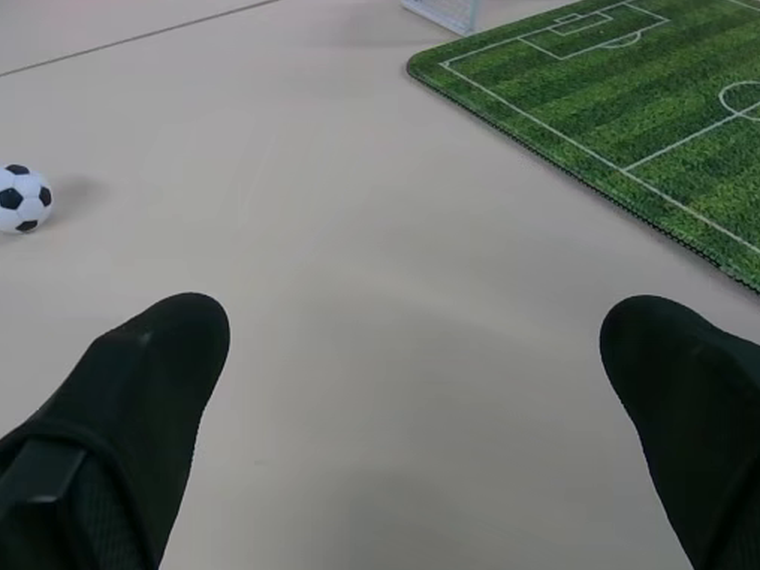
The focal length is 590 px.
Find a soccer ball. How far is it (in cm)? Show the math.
Position in the image: (12, 196)
Opposite edges: (13, 165), (13, 232)
Span in pixels = 232 - 165 = 67 px
True span ≈ 2.2 cm
Depth = focal length * true span / span in pixels = 590 * 2.2 / 67 = 19.4 cm
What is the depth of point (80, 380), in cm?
6.9
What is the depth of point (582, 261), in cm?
17.3
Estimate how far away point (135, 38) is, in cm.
31.6
